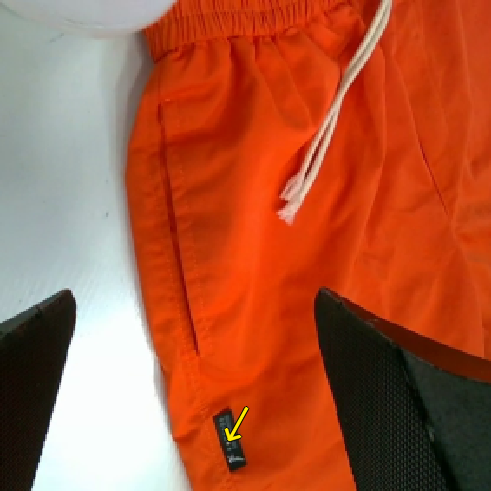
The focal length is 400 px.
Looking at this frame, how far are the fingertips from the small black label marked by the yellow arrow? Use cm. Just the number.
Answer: 10.7
